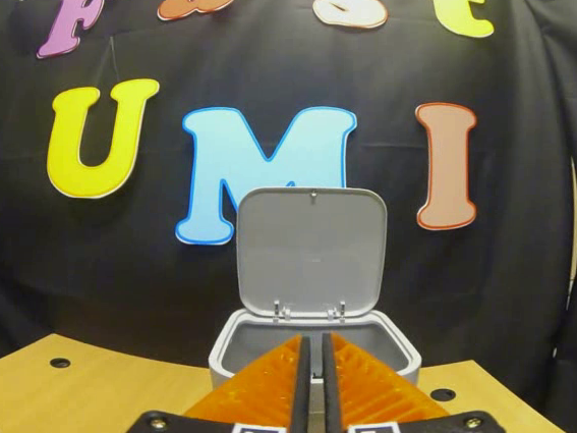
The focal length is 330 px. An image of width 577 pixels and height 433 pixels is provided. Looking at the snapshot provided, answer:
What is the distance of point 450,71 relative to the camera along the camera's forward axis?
58.9cm

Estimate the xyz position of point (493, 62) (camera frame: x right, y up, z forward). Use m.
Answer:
(0.494, 0.423, 0.586)

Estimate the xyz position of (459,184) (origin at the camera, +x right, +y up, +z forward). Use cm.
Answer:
(35.3, 7.1, 59.8)

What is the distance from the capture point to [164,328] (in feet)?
2.107

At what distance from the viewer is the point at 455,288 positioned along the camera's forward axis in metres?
0.638

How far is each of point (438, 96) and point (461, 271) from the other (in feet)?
1.442

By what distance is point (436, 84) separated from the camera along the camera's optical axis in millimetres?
589

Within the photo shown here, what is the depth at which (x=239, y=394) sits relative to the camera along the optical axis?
0.095 m

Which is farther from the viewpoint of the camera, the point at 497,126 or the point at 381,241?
the point at 497,126

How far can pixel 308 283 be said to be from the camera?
0.418 meters

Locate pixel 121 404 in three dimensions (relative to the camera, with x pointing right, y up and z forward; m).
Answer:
(-0.326, -0.409, 0.453)

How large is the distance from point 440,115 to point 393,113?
0.338 feet

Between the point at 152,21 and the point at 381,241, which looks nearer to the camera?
the point at 381,241

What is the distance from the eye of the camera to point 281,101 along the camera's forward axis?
597 millimetres

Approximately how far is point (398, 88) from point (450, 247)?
1.304 feet

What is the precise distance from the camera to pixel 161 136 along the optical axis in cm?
60.4

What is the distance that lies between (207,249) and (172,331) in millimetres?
242

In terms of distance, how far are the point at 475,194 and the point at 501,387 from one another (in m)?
0.506

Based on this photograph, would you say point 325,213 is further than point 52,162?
No

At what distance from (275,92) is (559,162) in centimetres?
66.9

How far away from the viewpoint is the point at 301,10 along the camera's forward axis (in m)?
0.602
